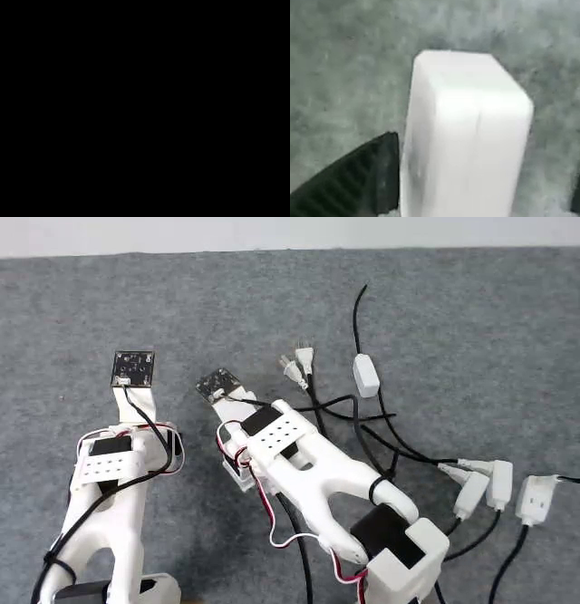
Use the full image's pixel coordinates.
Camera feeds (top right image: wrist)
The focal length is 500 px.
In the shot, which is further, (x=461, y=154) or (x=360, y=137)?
(x=360, y=137)

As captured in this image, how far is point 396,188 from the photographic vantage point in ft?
0.410

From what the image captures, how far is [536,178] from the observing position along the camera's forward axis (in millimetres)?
153

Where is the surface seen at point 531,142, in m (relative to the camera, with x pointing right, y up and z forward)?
(0.028, -0.010, 0.147)

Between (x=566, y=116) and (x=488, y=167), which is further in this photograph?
(x=566, y=116)

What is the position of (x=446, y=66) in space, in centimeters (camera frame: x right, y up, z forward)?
(0.2, 0.9, 11.2)

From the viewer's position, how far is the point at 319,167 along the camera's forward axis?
0.496ft

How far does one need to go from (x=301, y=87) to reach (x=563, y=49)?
7.4 cm

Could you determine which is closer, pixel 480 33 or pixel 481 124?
pixel 481 124

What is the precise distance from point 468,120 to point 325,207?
0.034 metres

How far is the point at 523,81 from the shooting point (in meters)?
0.139

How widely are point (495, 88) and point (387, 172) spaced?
3.3 cm

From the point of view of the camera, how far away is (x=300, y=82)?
0.460 ft

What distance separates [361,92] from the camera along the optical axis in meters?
0.141

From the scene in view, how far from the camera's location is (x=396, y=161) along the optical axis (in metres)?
0.126

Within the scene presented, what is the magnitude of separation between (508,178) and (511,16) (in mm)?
44

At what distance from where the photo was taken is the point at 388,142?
125mm
